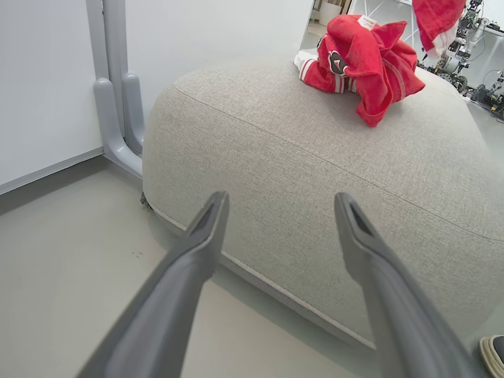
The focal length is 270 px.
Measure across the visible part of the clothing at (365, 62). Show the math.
True size ≈ 14.8 cm
Edge pixels: (327, 25), (402, 99)
Size in the image = √((402 − 327)² + (99 − 25)²) = 105 px
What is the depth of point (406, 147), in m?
0.34
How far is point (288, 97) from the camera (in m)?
0.37
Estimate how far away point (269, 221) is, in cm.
34.2
